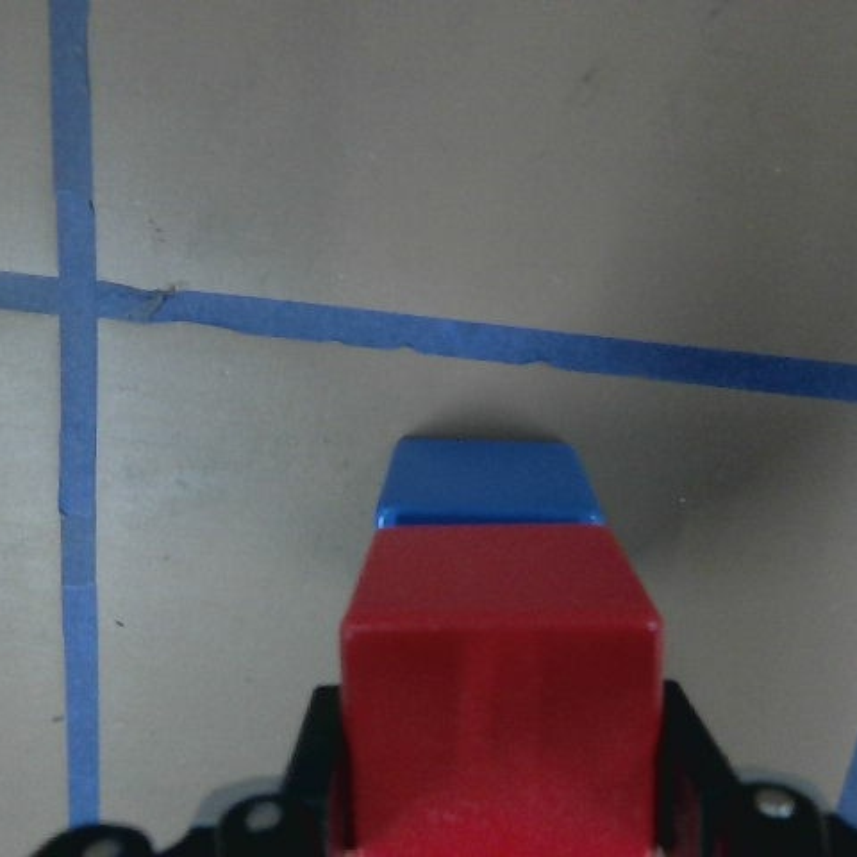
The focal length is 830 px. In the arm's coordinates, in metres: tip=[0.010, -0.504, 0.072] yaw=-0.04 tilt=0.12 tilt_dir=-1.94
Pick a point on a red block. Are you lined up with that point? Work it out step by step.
Red block: pixel (502, 647)
Where the gripper would land: (493, 727)
Gap right in the image ~ 0.001 m
Gap up in the image ~ 0.025 m
Image right, in the arm's axes = (cos(yaw), sin(yaw)) = (cos(-0.04), sin(-0.04)) = (0.999, -0.040)
Image up, in the arm's axes = (-sin(yaw), cos(yaw)) = (0.040, 0.999)
Move = gap right * image right + gap up * image up = 0.001 * (0.999, -0.040) + 0.025 * (0.040, 0.999) = (0.002, 0.025) m
Goal = tip + move = (0.010, -0.504) + (0.002, 0.025) = (0.012, -0.479) m
Length of the move = sqrt(0.002**2 + 0.025**2) = 0.025 m
Lined up (within 0.02 m)? 0.025 >= 0.02, so no
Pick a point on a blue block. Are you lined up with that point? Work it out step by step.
Blue block: pixel (441, 481)
Where the gripper would land: (493, 727)
Gap right in the image ~ -0.011 m
Gap up in the image ~ 0.038 m
Image right, in the arm's axes = (cos(yaw), sin(yaw)) = (cos(-0.04), sin(-0.04)) = (0.999, -0.040)
Image up, in the arm's axes = (-sin(yaw), cos(yaw)) = (0.040, 0.999)
Move = gap right * image right + gap up * image up = -0.011 * (0.999, -0.040) + 0.038 * (0.040, 0.999) = (-0.009, 0.038) m
Goal = tip + move = (0.010, -0.504) + (-0.009, 0.038) = (0.001, -0.466) m
Length of the move = sqrt((-0.009)**2 + 0.038**2) = 0.039 m
Lined up (within 0.02 m)? 0.039 >= 0.02, so no
